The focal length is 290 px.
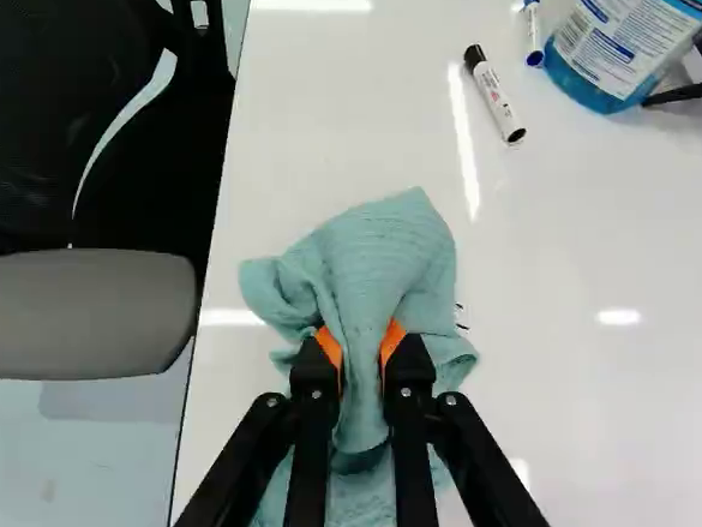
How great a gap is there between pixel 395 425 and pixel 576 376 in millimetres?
167

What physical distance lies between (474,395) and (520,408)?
1.25 inches

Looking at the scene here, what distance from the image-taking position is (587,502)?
16.5 cm

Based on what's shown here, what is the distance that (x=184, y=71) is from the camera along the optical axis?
581 mm

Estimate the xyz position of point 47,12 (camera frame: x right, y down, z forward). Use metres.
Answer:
(-0.394, -0.326, 0.373)

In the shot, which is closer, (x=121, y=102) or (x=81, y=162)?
(x=81, y=162)

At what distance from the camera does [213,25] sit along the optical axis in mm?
555

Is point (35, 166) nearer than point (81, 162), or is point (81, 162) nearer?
point (35, 166)

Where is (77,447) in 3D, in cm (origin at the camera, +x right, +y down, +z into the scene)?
(-82.8, 55.5, 83.7)

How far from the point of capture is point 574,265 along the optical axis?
22.6 centimetres

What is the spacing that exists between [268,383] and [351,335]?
0.104 metres

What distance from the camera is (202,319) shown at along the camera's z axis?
0.214 meters

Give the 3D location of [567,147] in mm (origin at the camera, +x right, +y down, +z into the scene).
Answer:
(207, -111, 272)

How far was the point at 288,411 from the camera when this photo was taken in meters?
0.119

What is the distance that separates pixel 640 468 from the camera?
0.561 ft

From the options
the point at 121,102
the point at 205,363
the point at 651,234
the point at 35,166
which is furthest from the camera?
the point at 121,102

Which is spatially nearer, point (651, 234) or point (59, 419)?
point (651, 234)

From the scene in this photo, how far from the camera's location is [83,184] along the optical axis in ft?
1.743

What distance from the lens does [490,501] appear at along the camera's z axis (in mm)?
84

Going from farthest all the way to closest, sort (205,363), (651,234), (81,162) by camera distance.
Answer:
1. (81,162)
2. (651,234)
3. (205,363)

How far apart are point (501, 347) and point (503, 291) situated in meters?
0.044

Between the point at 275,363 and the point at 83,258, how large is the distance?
0.183 metres

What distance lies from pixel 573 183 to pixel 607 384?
0.173 meters
